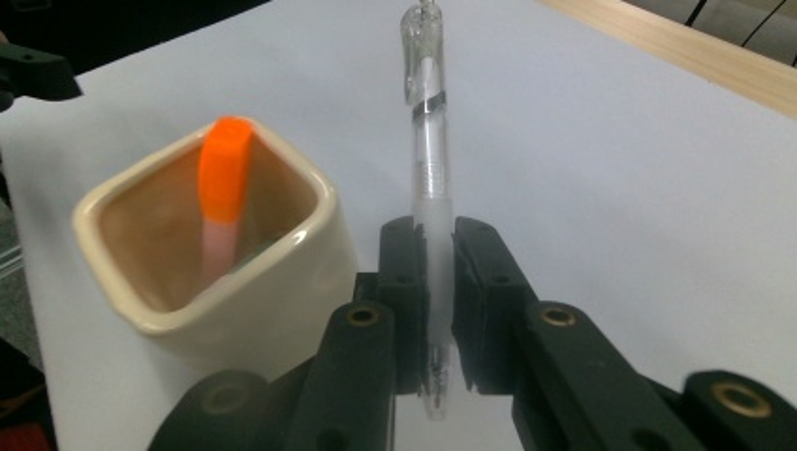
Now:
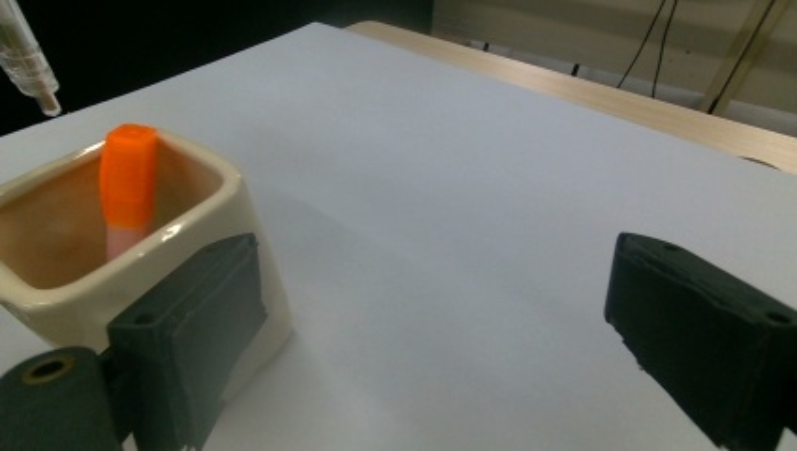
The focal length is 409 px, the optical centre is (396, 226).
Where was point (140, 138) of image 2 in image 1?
[236, 137]
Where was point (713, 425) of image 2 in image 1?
on the gripper
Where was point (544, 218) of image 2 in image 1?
[641, 228]
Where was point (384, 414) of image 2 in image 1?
[445, 417]
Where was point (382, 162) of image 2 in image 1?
[469, 135]
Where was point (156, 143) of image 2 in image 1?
[251, 140]
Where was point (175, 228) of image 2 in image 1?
[273, 256]
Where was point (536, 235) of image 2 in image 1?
[629, 248]
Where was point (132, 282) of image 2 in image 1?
[232, 308]
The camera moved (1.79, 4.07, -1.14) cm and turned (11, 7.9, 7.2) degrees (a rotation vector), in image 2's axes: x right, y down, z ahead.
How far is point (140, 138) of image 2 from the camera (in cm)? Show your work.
In image 1: (236, 137)
Lens distortion: small
With the camera's turn undone = (236, 137) rotated by (-11, -7.9, -7.2) degrees = (165, 239)
Disparity in y = 239 − 138 = 101 px
Pixels from centre = 239 − 226 = 13 px
Depth = (focal length × move down − pixels from centre × move ahead) ÷ disparity = (409 × 4.07 − 13 × (-1.14)) ÷ 101 = (1664.63 − (-14.82)) ÷ 101 = 1679.45 ÷ 101 = 16.6 cm
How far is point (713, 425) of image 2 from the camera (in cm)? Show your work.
In image 1: it moves with the camera, so can't triangulate
Depth by eye ≈ 6.7 cm
